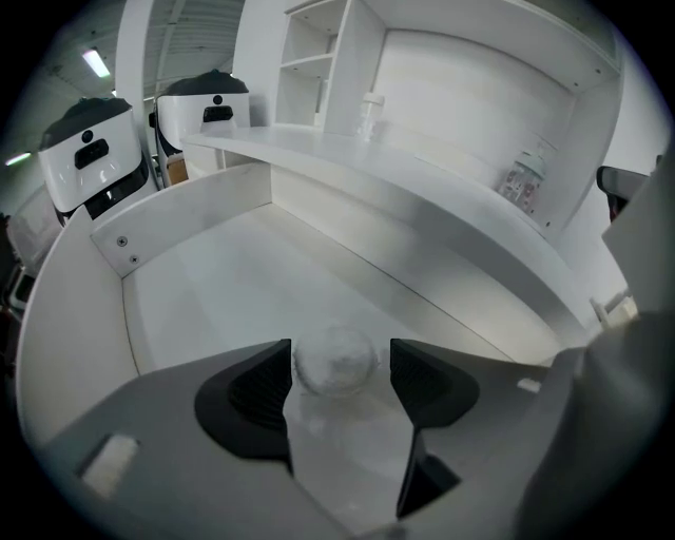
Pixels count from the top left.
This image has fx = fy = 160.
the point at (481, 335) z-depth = 16 centimetres
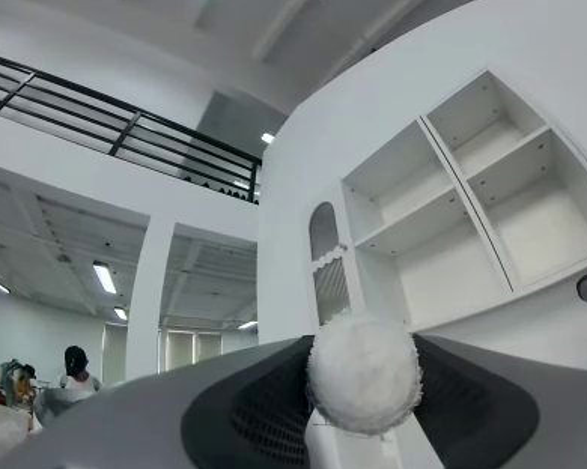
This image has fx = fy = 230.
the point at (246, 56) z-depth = 365 centimetres
